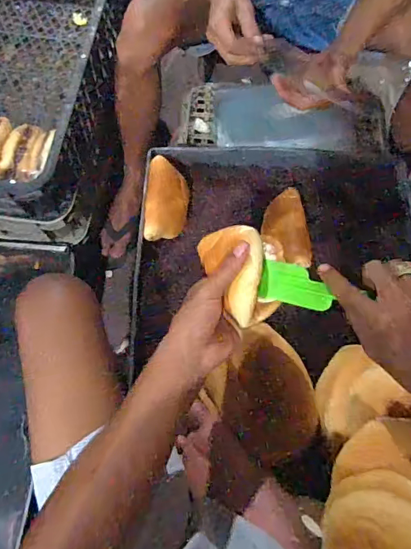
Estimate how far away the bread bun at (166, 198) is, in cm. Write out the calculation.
Endpoints: (162, 155), (152, 242)
Actual size: about 15.2 cm
Size in the image = sqrt((162 - 152)^2 + (242 - 155)^2) = 88 px
Focal length: about 440 px
Distance from the camera = focal length * actual size / size in the image = 440 * 15.2 / 88 = 76.0 cm
